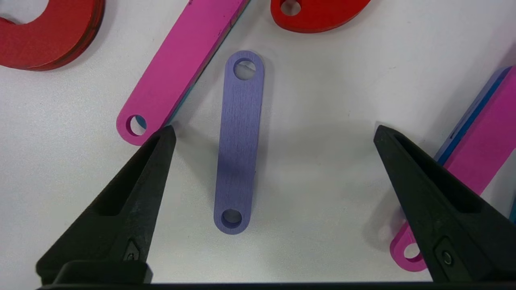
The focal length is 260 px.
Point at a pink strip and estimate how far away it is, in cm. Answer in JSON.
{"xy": [177, 68], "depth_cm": 11.8}
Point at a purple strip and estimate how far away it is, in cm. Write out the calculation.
Pixel: (239, 141)
Edge pixels: (231, 234), (246, 50)
Span in the image = √((246 - 231)² + (234 - 50)²) = 185 px
Real span ≈ 8.8 cm
Distance = focal length · real span / span in the image = 260 · 8.8 / 185 = 12.4 cm
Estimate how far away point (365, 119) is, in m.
0.13
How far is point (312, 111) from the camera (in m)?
0.13
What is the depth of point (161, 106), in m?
0.12
